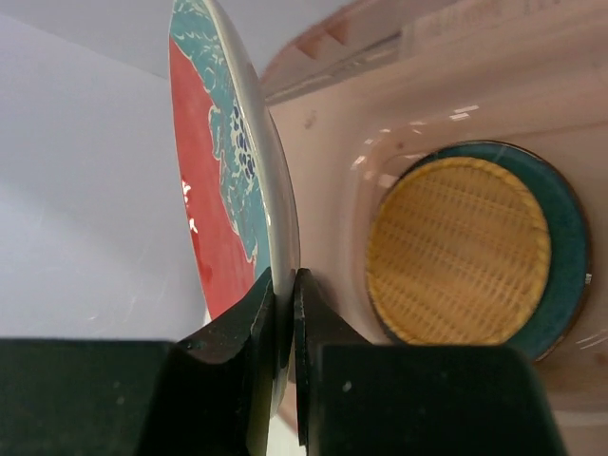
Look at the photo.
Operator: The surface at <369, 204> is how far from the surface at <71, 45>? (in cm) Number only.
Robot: 60.0
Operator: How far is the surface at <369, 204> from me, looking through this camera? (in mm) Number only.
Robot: 464
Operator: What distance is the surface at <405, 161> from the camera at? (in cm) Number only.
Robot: 42.8
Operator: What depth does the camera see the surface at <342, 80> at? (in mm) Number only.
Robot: 550
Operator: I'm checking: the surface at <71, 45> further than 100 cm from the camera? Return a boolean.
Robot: False
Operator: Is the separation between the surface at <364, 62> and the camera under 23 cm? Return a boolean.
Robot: False
